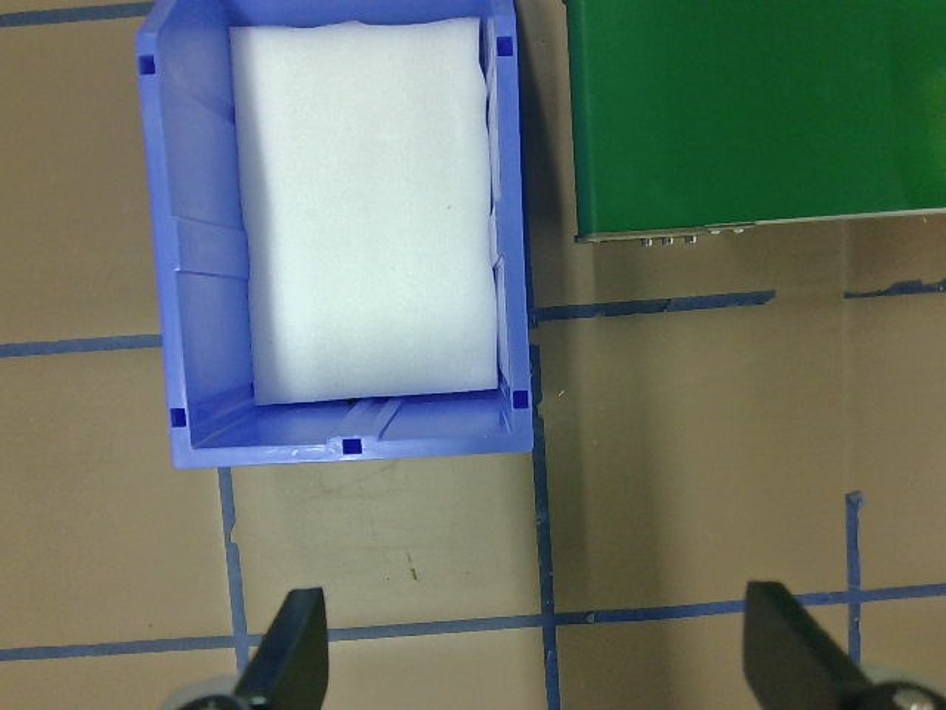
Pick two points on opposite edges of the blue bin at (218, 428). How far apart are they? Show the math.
Actual span ~ 20.2 cm
Edges: (153, 234), (523, 219)
Span in pixels = sqrt((523 - 153)**2 + (234 - 219)**2) = 370 px
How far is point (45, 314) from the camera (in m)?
0.518
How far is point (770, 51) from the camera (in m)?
0.428
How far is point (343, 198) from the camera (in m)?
0.474
